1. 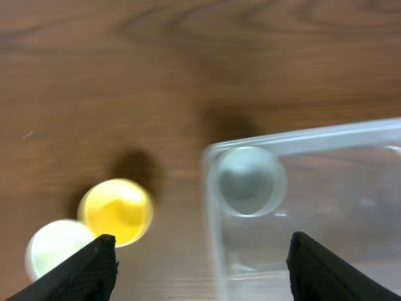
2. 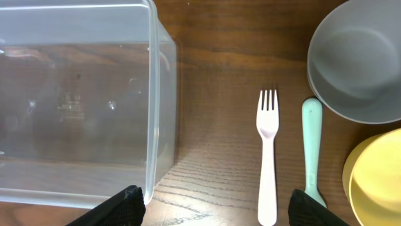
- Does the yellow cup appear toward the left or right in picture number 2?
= right
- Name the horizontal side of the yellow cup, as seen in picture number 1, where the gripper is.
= right
